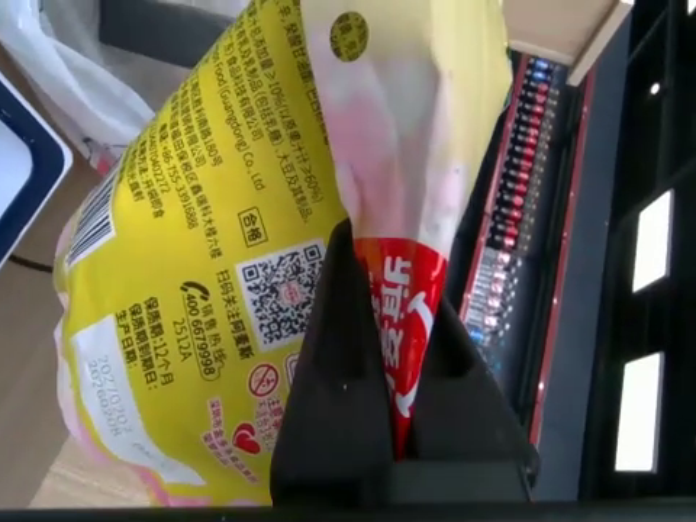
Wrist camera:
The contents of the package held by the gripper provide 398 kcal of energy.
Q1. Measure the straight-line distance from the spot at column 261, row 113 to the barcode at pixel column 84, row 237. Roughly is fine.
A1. 7 centimetres.

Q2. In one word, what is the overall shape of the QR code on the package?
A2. Square

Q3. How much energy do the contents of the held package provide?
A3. They provide 398 kcal.

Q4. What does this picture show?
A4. A black gripper holds a yellow and pink printed package with a red section, with rows of small red and white items in the background.

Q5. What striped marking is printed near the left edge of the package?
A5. A barcode made of black lines is printed there.

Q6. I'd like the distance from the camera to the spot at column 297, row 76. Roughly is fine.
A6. 10 centimetres.

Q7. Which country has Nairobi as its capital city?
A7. Nairobi is the capital of Kenya.

